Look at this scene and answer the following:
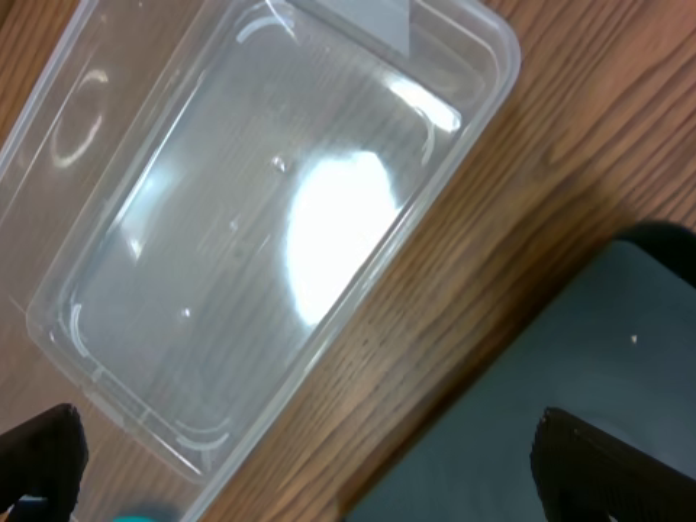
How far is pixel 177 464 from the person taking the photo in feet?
1.07

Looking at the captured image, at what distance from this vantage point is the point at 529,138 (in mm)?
280

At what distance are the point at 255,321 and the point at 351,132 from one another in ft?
0.45

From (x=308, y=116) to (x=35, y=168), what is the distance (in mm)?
160

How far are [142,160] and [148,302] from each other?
9.9 cm

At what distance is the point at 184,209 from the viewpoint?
1.023 ft

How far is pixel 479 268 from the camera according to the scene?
28.9 centimetres

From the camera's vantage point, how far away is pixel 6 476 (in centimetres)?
6.7

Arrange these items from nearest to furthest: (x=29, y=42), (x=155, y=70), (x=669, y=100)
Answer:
(x=669, y=100)
(x=155, y=70)
(x=29, y=42)

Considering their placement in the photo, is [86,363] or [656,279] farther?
[86,363]

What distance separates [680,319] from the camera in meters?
0.27

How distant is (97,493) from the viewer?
0.34 m

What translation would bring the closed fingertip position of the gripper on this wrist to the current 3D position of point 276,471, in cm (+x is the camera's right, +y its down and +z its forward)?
(-4.0, 10.9, 22.2)

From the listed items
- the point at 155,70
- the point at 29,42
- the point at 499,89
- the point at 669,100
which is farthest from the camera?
the point at 29,42

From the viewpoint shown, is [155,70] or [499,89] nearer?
[499,89]

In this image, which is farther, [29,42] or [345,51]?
[29,42]

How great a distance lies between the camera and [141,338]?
32.4 centimetres

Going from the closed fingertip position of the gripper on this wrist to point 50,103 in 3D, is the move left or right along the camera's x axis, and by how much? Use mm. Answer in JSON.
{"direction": "left", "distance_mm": 139}

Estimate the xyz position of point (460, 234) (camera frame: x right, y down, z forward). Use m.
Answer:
(0.067, -0.016, 0.289)

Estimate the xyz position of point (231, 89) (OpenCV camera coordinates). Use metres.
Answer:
(-0.077, -0.113, 0.302)

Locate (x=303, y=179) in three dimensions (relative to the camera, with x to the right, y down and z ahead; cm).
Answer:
(-2.9, -5.2, 29.9)

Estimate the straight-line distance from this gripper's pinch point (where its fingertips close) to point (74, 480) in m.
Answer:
0.05

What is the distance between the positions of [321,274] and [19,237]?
189 mm

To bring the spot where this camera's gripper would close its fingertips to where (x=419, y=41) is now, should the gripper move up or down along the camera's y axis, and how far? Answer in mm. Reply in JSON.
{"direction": "up", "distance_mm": 148}

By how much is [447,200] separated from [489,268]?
0.05 m

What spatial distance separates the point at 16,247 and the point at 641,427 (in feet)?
1.26

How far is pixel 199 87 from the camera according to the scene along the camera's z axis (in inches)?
11.99
